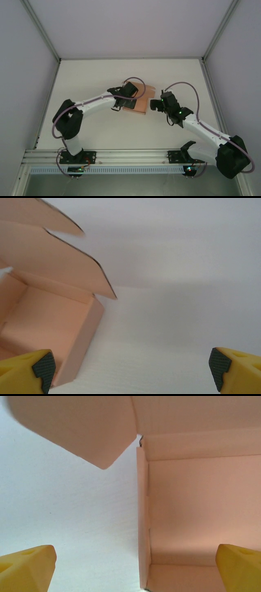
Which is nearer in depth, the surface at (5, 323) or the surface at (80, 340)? The surface at (80, 340).
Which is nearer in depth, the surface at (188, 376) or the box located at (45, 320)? The surface at (188, 376).
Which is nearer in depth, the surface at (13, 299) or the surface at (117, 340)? The surface at (117, 340).
